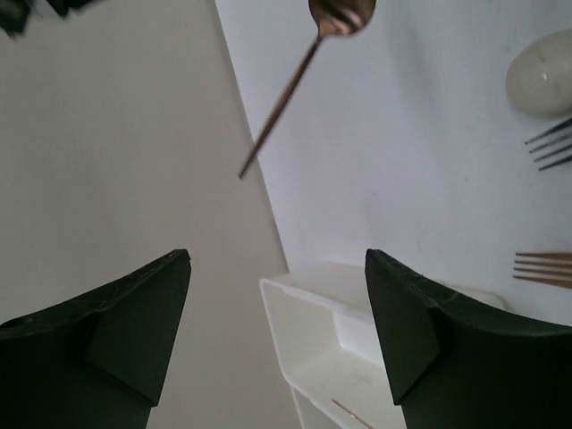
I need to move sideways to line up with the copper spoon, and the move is 28 millimeters to the right.
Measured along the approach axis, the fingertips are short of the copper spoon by 87 millimeters.
